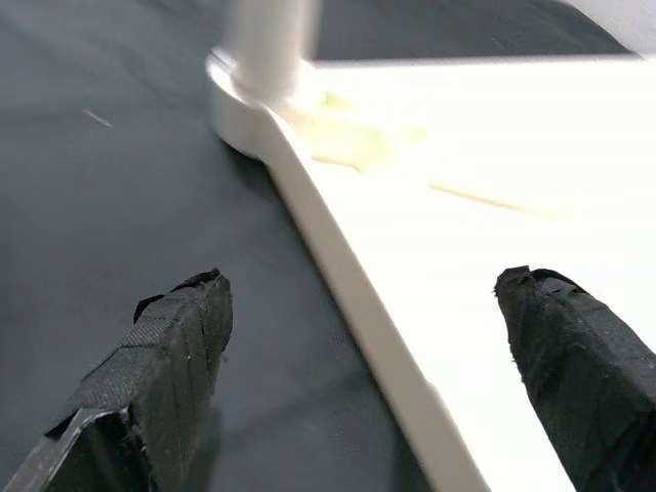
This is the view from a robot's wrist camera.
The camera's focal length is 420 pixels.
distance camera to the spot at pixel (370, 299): 13.8 cm
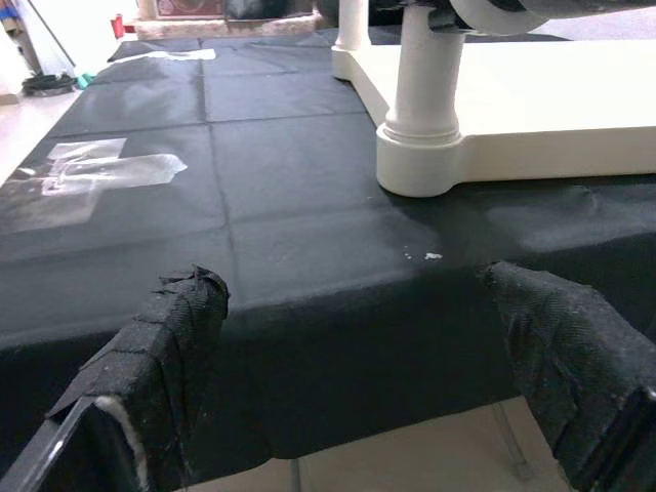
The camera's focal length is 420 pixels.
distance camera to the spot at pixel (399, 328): 20.5 cm
